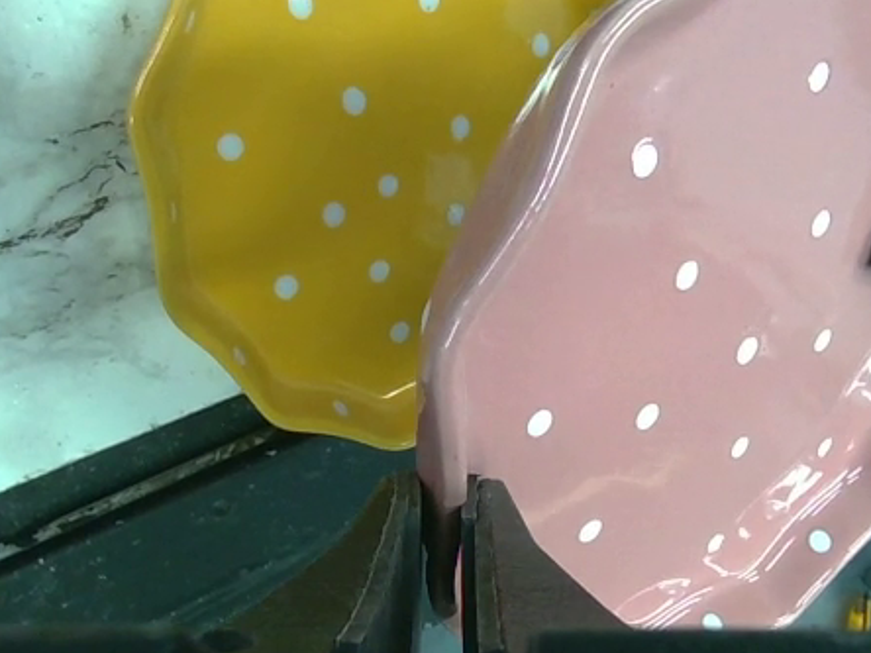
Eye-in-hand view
Q: Does the pink plate at column 669, row 350 appear somewhere other than right of the photo's centre?
A: no
Q: If the robot kept only the right half of the image, would the part of the pink plate at column 669, row 350 still be visible?
A: yes
